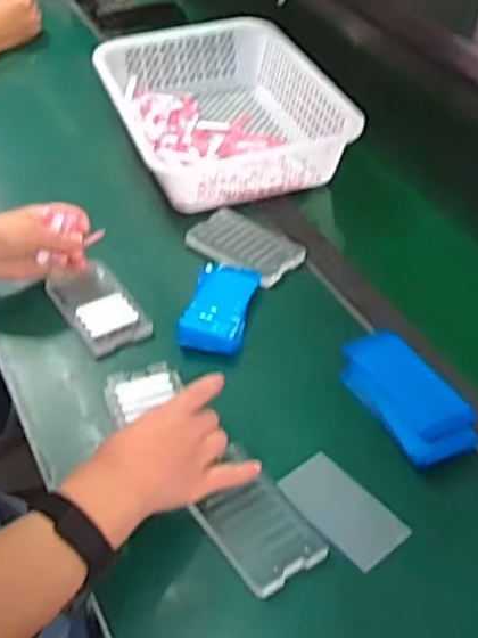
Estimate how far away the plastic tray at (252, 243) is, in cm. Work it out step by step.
Endpoints: (200, 221), (290, 271)
Actual size: about 11.5 cm
Size in the image = sqrt((290 - 200)^2 + (271 - 221)^2) = 103 px
Focal length: about 790 px
Distance from the camera = focal length * actual size / size in the image = 790 * 11.5 / 103 = 88.2 cm
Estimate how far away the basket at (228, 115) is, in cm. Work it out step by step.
Endpoints: (140, 156), (361, 110)
Actual size: about 29.6 cm
Size in the image = sqrt((361 - 140)^2 + (156 - 110)^2) = 226 px
Distance from the camera = focal length * actual size / size in the image = 790 * 29.6 / 226 = 103.5 cm
